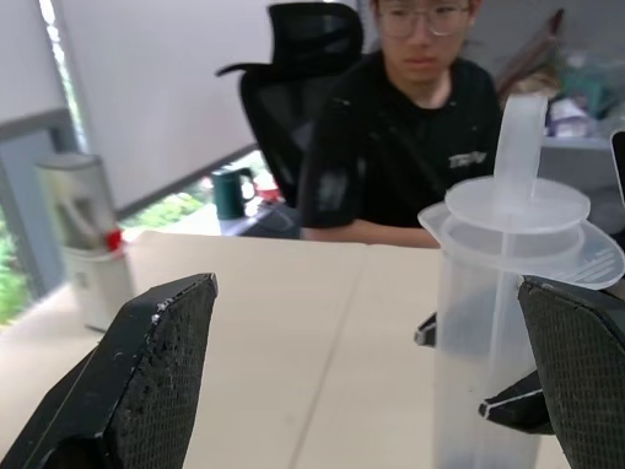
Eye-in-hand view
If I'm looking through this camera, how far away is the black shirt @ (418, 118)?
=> 89.9 cm
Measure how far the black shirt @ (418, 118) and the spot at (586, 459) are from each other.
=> 87.3 cm
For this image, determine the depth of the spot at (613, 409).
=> 6.9 cm
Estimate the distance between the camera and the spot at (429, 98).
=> 89.3 cm
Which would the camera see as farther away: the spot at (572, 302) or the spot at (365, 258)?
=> the spot at (365, 258)
